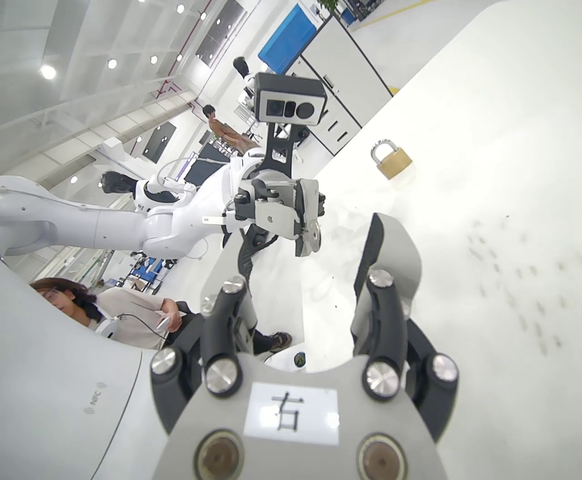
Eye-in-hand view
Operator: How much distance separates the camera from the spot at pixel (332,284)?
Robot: about 32.1 cm
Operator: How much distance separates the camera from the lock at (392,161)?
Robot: about 32.8 cm
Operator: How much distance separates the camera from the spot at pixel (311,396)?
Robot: about 5.2 cm
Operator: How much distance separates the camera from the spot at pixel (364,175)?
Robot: about 40.5 cm
